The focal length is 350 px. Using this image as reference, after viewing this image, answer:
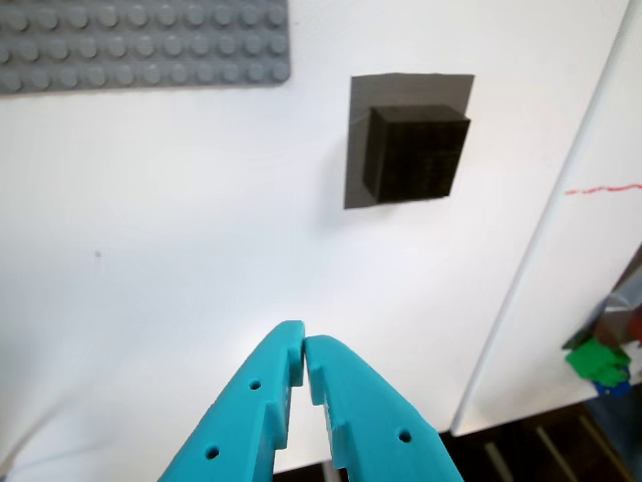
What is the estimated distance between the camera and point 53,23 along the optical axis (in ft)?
0.278

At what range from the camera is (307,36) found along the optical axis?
108 millimetres

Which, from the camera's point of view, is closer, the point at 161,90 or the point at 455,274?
the point at 161,90

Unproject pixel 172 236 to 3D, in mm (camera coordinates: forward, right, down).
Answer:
(134, -60, 0)

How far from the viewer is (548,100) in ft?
0.474

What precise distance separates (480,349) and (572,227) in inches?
3.92

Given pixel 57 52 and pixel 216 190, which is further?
pixel 216 190

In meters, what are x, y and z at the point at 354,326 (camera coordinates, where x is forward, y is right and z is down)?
(0.193, 0.014, 0.049)

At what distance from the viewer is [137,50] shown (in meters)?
0.093

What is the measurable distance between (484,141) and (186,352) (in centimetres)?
16.8

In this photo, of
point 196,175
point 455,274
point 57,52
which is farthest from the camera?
point 455,274

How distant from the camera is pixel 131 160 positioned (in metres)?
0.114

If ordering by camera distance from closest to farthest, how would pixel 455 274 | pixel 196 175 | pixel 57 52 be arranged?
1. pixel 57 52
2. pixel 196 175
3. pixel 455 274

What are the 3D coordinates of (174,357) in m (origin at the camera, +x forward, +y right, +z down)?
(0.172, -0.076, 0.059)

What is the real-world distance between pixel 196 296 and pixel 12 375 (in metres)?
0.088

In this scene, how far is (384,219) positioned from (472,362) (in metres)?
0.152

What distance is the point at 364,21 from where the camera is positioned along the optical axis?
11.0cm

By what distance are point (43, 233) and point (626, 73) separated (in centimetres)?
23.4

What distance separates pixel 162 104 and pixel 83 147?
27mm

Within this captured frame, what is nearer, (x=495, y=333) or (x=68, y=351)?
(x=68, y=351)

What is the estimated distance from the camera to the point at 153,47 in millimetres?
94

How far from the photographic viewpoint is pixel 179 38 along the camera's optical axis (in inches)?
3.75

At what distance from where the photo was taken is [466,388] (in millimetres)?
268
